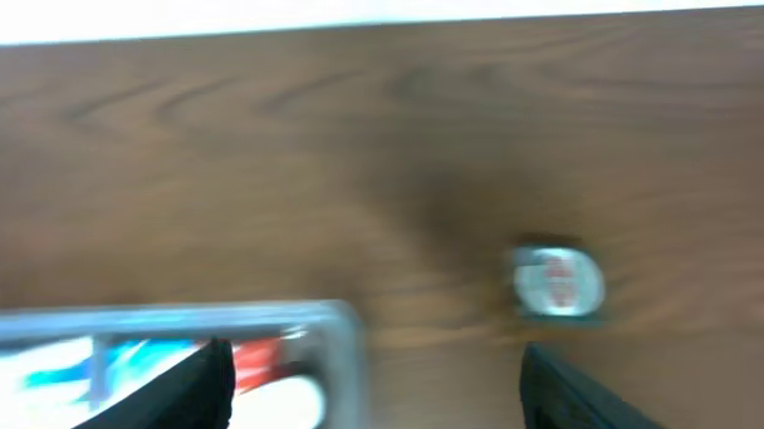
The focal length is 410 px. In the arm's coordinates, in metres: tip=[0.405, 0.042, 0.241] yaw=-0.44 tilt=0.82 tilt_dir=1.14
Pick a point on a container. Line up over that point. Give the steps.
Container: pixel (314, 326)
Going straight down, the gripper lands at: (381, 385)
Error right in the image ≈ -0.057 m
Error up in the image ≈ 0.045 m
Image right, in the arm's axes = (cos(yaw), sin(yaw)) = (cos(-0.44), sin(-0.44)) = (0.905, -0.426)
Image up, in the arm's axes = (-sin(yaw), cos(yaw)) = (0.426, 0.905)
Move = error right * image right + error up * image up = -0.057 * (0.905, -0.426) + 0.045 * (0.426, 0.905) = (-0.032, 0.065) m
Goal = tip + move = (0.405, 0.042) + (-0.032, 0.065) = (0.373, 0.107) m
Distance to move = sqrt((-0.032)^2 + 0.065^2) = 0.072 m
Lined up to begin with (within 0.02 m)? 0.072 >= 0.02, so no
